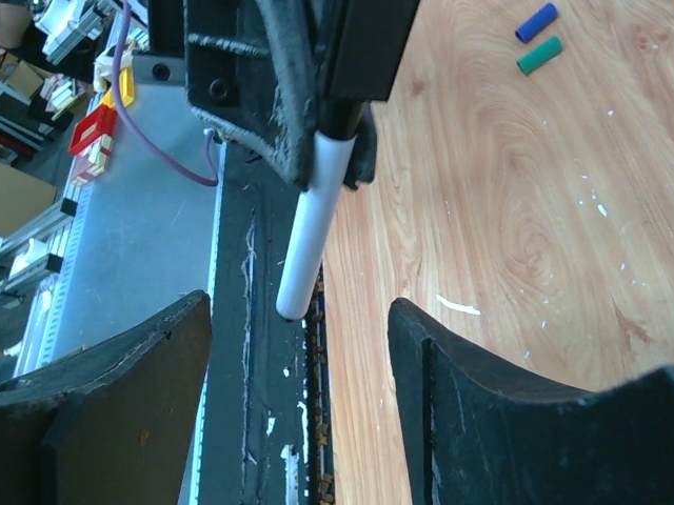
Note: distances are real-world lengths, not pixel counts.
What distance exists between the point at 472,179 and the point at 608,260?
0.362 feet

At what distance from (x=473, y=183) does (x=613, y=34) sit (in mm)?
138

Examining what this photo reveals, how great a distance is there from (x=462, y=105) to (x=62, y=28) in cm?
129.0

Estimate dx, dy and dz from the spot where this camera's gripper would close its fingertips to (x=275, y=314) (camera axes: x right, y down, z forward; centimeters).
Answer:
(-4.4, 3.9, 26.0)

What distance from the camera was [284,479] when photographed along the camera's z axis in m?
0.343

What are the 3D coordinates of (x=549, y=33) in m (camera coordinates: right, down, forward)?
(0.163, -0.169, 0.351)

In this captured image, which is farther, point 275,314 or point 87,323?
point 87,323

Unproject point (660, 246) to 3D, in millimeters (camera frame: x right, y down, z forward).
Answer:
(181, -3, 259)

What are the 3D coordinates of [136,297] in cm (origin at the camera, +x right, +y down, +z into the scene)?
(-25.2, 5.6, 55.5)

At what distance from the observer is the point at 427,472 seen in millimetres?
97

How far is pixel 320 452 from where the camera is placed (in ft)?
1.103

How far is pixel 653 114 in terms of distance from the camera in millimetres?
286

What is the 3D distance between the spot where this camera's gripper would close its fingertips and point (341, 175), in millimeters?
64

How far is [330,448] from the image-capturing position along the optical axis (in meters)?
0.333

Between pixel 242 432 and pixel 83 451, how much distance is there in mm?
339

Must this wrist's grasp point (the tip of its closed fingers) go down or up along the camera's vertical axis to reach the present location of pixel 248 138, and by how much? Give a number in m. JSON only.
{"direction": "up", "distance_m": 0.048}

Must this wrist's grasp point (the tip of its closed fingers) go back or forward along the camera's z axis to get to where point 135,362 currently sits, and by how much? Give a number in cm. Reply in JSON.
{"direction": "back", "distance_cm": 6.3}

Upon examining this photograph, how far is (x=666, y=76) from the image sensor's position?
11.42 inches

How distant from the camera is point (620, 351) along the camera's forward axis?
0.251m

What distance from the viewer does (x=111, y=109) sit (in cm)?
81.3

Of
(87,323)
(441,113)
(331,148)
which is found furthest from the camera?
(87,323)

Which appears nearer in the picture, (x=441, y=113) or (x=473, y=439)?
(x=473, y=439)

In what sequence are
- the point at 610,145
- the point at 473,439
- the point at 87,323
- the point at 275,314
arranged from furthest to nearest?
the point at 87,323 → the point at 275,314 → the point at 610,145 → the point at 473,439

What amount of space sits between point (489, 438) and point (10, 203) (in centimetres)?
374.9

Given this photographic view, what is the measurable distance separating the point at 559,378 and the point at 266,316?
0.244 metres

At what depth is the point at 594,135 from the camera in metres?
0.303

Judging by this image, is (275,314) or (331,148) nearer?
(331,148)
